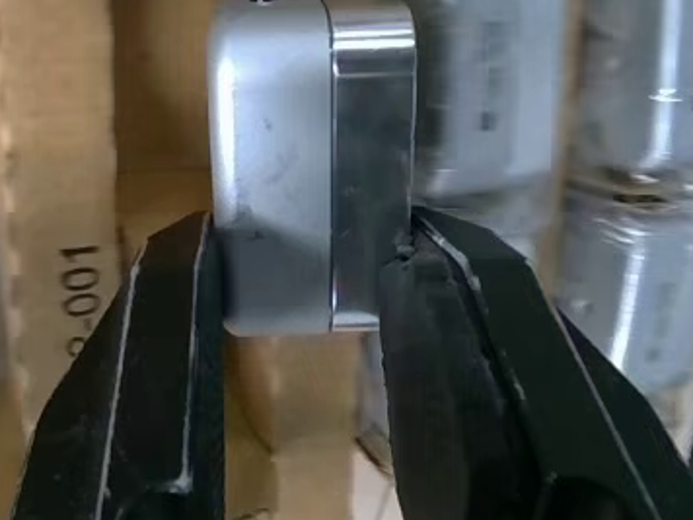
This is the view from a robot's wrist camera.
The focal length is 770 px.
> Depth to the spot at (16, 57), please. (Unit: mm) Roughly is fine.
around 96 mm
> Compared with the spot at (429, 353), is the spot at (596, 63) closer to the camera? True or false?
false
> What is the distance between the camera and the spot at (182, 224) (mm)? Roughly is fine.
around 90 mm
